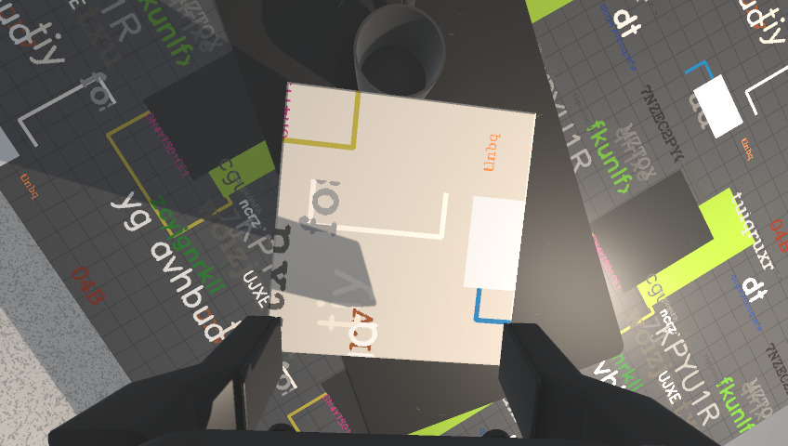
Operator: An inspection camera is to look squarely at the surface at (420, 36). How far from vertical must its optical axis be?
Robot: 89°.
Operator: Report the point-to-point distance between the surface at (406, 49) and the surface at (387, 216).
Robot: 27.5 cm.
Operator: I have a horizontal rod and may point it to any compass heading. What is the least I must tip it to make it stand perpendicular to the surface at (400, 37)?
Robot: 2°.
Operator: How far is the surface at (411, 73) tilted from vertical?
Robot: 90°.
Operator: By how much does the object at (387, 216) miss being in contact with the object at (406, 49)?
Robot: 4.1 cm.
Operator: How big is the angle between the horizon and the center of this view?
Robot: 84°.
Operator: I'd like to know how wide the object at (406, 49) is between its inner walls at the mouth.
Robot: 6.7 cm.
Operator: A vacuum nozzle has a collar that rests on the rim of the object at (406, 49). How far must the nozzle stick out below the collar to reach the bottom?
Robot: 7.0 cm.
